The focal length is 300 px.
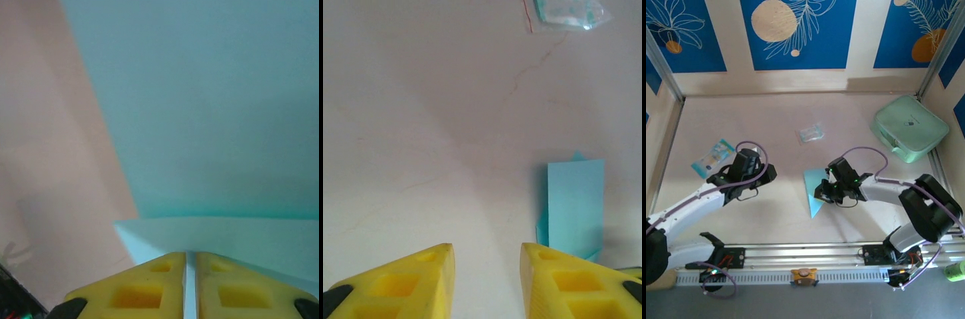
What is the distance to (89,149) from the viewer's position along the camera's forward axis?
0.473 feet

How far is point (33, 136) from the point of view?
0.613 feet

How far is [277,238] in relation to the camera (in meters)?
0.080

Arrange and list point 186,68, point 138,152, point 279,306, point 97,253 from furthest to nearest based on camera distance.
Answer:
point 97,253 → point 138,152 → point 186,68 → point 279,306

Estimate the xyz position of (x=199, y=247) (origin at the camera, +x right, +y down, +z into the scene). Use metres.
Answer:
(0.014, 0.031, 0.105)

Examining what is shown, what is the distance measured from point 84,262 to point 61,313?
14.3cm

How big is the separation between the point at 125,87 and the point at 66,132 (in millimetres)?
60

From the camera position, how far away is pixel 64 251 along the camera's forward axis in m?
0.218

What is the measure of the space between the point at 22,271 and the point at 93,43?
0.992 ft

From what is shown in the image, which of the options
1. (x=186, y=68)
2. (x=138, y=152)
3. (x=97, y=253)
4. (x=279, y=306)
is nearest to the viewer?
(x=279, y=306)

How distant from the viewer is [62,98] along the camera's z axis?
146 millimetres

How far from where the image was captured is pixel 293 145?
0.227 ft

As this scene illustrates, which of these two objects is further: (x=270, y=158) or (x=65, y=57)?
(x=65, y=57)

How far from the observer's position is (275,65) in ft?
0.215

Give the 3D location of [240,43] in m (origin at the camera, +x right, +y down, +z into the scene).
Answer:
(0.019, -0.028, 0.070)

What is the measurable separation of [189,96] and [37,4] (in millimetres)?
92

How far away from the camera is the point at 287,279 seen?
82 mm

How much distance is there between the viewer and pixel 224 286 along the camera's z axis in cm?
7.0

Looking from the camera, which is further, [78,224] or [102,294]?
[78,224]

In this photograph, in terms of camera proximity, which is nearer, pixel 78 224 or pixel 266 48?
pixel 266 48

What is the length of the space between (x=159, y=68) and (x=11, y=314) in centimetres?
41.4

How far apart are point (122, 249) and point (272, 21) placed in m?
0.126

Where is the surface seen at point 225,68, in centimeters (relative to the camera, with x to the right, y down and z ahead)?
(1.7, -2.3, 7.5)
